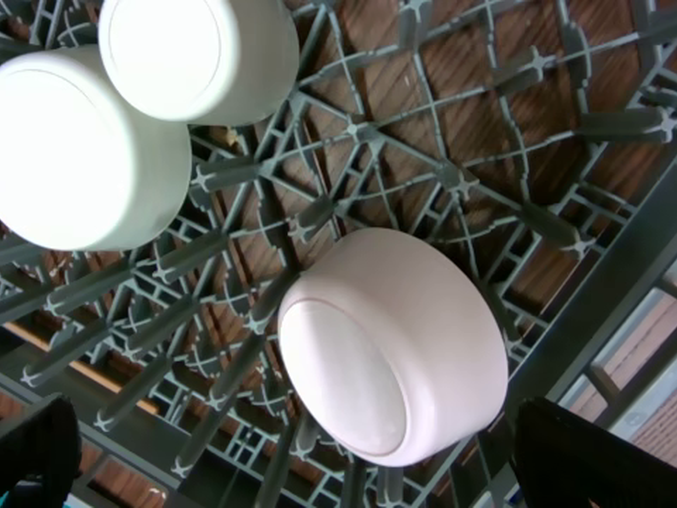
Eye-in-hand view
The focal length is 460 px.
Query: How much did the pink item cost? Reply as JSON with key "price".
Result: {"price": "can't tell from the photo"}
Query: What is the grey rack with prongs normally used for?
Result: It is normally used to hold dishes while they are washed or dried.
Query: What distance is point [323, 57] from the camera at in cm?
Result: 26.6 centimetres
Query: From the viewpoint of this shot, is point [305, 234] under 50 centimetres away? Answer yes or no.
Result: yes
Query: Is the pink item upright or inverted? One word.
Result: Inverted
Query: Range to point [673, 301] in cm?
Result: 21.6 centimetres
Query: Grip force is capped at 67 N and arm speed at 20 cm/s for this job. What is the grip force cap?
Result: 67 N
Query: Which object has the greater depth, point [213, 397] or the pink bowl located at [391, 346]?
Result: point [213, 397]
